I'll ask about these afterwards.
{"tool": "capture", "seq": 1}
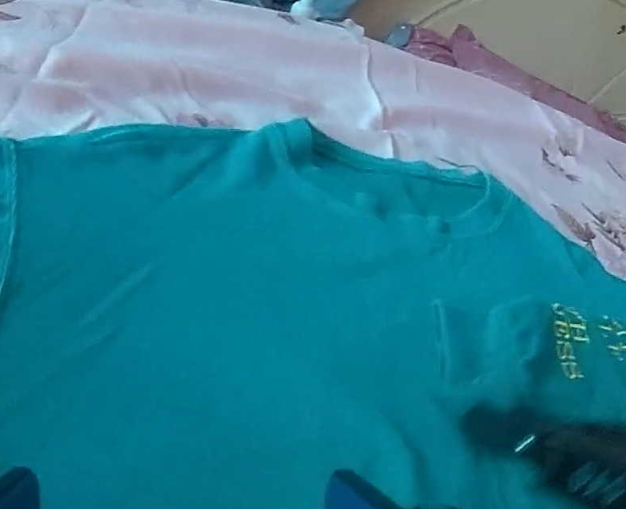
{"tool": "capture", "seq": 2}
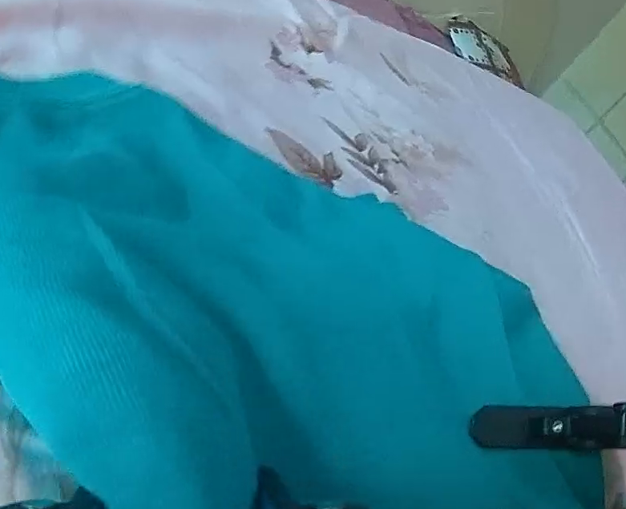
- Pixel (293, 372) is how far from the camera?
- Approx. 0.175 m.
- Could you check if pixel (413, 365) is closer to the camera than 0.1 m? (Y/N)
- N.
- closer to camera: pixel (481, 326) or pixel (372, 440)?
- Pixel (372, 440).
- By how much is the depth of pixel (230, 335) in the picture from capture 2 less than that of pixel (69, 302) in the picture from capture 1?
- 0.039 m.
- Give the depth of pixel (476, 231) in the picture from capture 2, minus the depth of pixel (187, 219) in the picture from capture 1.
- 0.116 m.
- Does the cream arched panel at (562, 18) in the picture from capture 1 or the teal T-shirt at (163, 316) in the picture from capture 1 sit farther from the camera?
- The cream arched panel.
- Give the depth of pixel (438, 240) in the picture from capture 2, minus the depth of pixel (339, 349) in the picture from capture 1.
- 0.040 m.
